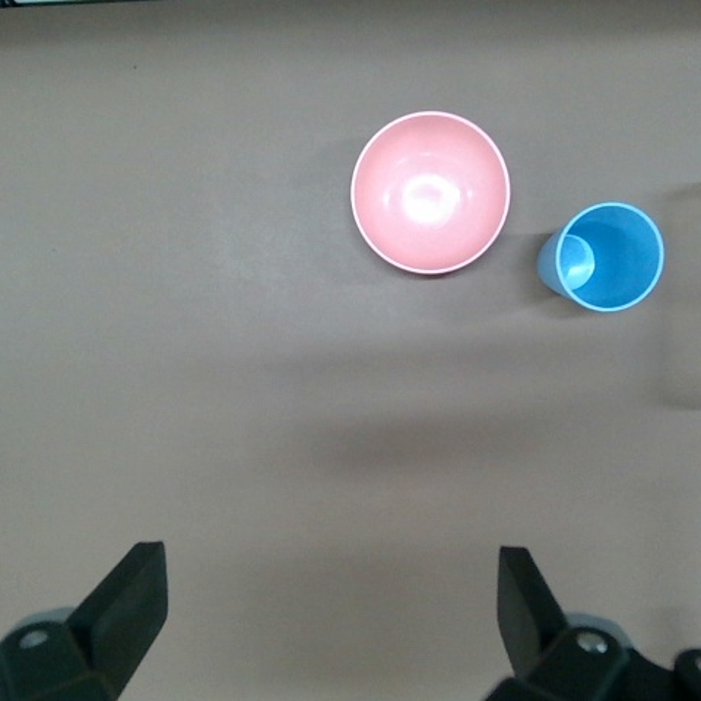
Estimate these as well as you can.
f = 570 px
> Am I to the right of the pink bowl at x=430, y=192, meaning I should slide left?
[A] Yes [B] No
B
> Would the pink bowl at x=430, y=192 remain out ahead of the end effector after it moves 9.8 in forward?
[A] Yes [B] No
A
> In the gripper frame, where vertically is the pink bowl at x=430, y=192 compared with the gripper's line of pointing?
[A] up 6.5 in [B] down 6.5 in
A
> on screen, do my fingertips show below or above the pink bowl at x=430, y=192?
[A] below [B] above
A
